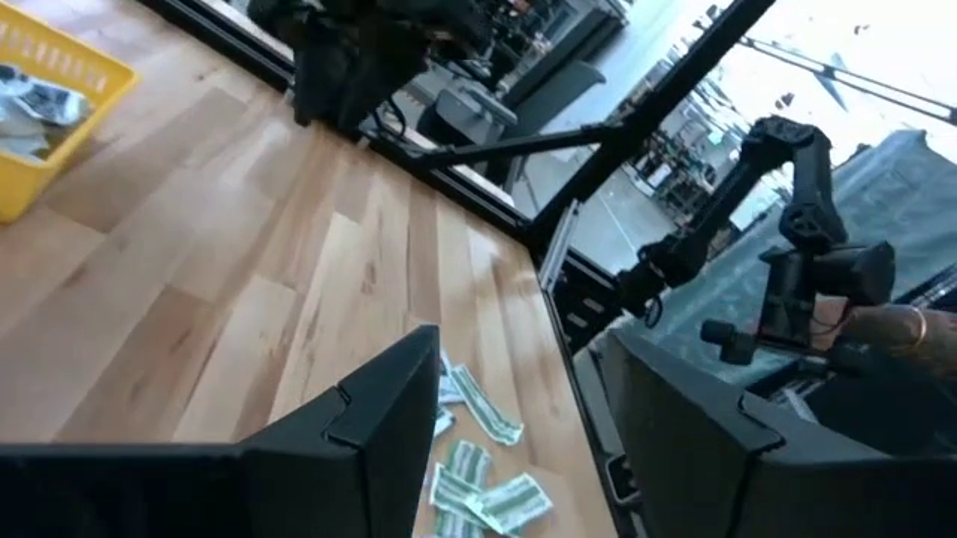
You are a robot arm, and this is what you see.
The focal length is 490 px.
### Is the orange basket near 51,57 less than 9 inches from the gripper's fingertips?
No.

